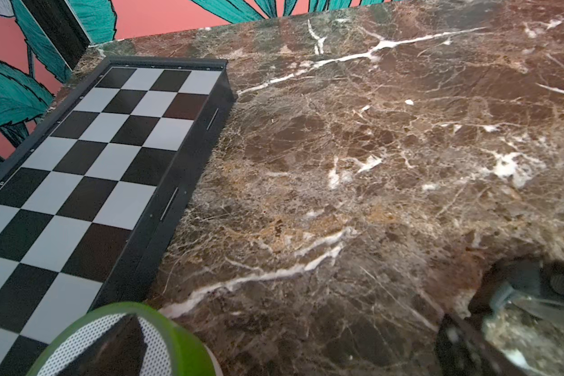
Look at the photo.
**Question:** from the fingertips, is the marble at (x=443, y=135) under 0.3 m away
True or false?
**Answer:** true

